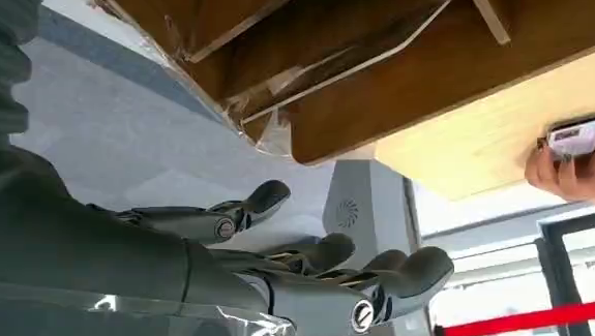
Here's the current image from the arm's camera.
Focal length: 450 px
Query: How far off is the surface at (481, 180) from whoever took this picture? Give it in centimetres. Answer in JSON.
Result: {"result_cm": 58.4}
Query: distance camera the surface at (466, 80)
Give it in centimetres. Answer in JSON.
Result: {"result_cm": 14.8}
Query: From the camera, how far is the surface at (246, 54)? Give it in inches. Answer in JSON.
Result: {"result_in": 7.4}
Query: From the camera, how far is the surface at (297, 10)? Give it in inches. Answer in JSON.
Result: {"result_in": 6.9}
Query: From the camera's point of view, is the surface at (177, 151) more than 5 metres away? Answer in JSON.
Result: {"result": false}
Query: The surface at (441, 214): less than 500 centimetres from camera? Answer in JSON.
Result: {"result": true}
